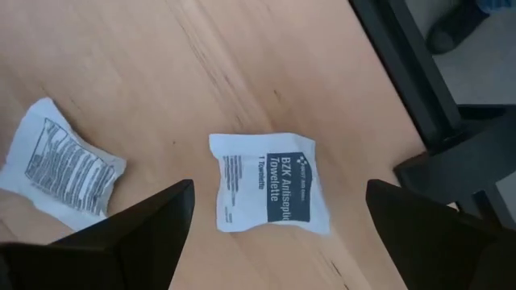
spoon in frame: No
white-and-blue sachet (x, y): (270, 193)
